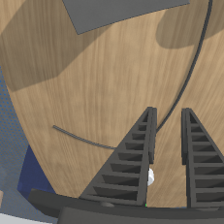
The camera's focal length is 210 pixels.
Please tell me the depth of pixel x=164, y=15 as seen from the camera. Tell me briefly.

It's roughly 20.2 centimetres from the lens.

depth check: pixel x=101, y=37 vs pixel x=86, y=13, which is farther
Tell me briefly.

That's pixel x=101, y=37.

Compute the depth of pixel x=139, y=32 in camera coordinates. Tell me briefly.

I'd say 22.0 centimetres.

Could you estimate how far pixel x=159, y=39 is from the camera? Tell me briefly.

Roughly 22.4 centimetres.

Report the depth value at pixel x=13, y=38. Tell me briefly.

I'd estimate 23.5 centimetres.

